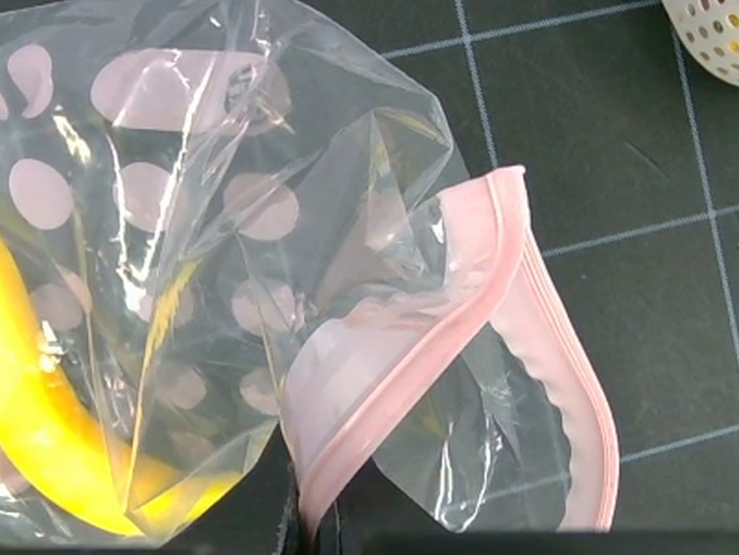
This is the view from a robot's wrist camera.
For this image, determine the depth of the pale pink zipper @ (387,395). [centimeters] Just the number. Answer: 11
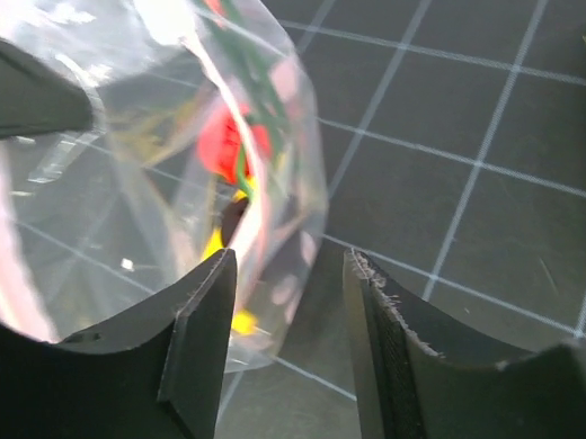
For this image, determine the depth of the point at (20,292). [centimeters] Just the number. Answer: 17
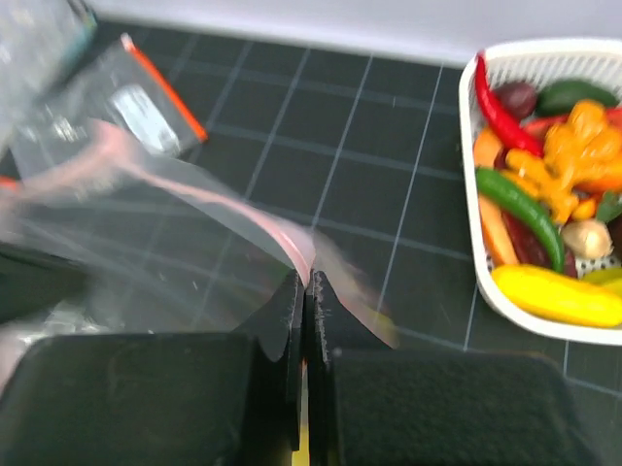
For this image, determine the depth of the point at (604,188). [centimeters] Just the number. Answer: 42
